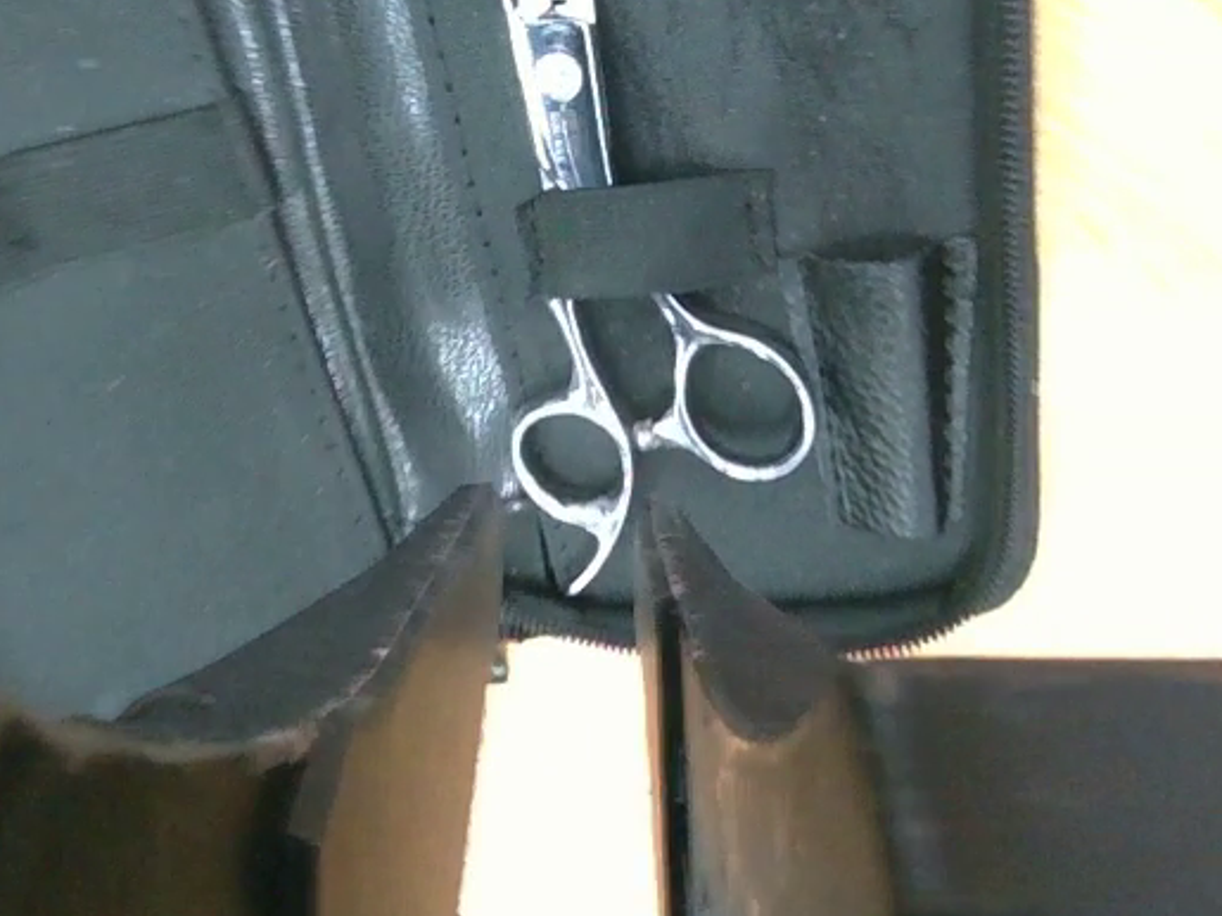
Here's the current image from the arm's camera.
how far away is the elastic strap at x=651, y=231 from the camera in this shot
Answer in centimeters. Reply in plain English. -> The z-distance from the camera to the elastic strap at x=651, y=231 is 16 centimeters.
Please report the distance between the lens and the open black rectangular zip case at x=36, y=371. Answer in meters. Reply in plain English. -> The range from the camera to the open black rectangular zip case at x=36, y=371 is 0.17 meters.
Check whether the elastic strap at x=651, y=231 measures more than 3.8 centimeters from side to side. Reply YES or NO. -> NO
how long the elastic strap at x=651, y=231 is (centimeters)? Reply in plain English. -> The longest visible dimension of the elastic strap at x=651, y=231 is 4 centimeters.
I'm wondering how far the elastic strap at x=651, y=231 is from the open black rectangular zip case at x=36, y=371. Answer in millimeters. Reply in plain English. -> Measured point to point, the open black rectangular zip case at x=36, y=371 and the elastic strap at x=651, y=231 are 104 millimeters apart.
